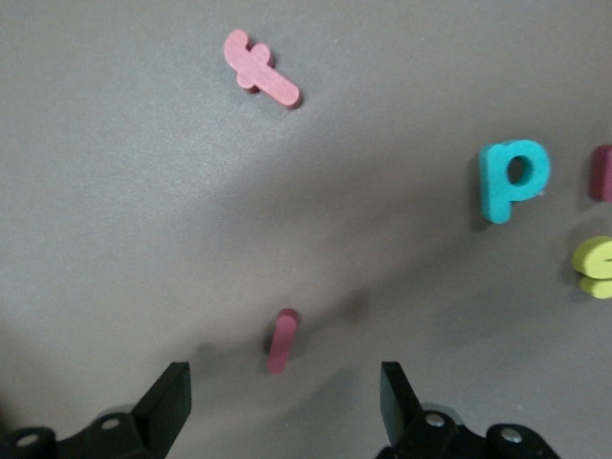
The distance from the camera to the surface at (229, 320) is 0.163 m.
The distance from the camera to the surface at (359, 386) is 0.169 m.
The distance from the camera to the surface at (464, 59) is 0.140 m.
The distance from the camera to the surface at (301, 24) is 0.138 m.
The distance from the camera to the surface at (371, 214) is 0.153 m.
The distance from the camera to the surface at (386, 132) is 0.146 m.
